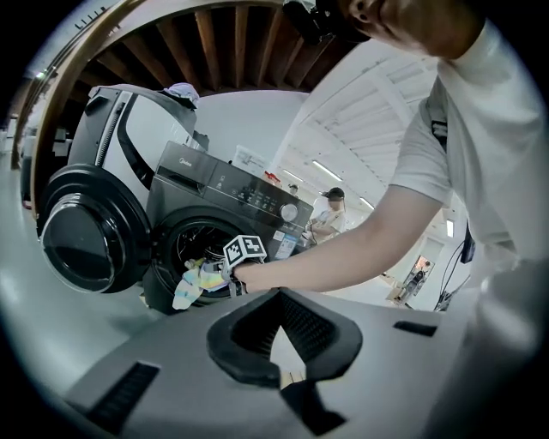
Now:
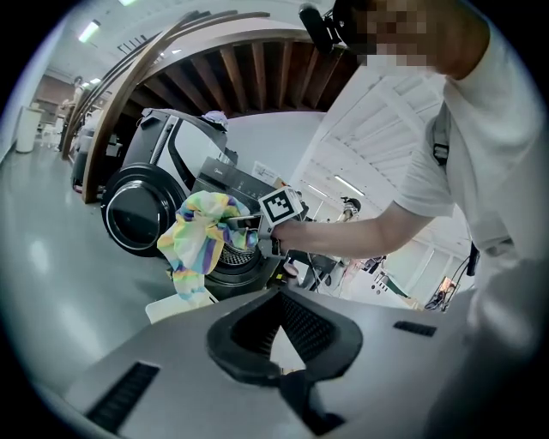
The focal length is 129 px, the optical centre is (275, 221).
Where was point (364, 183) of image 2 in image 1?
[342, 168]
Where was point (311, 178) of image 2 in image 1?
[288, 163]
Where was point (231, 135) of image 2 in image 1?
[201, 114]
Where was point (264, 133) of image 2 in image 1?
[239, 113]
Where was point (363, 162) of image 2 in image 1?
[343, 147]
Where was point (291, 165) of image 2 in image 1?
[270, 149]
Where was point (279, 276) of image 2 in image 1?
hidden
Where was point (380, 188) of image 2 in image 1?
[358, 173]
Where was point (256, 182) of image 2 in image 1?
[241, 174]
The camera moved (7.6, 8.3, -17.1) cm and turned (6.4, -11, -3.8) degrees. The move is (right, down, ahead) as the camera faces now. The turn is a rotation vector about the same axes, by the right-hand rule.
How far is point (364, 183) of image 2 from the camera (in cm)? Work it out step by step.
Same point in image 1: (342, 168)
Lens distortion: too large to triangulate
Depth ≈ 318.4 cm
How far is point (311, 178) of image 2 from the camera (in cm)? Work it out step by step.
Same point in image 1: (288, 163)
Lens distortion: small
With the camera's turn undone = (288, 163) rotated by (-6.4, 11, 3.8) degrees = (316, 179)
Parallax in x = 316 - 311 = 5 px, too small to triangulate
Depth ≈ 483.6 cm
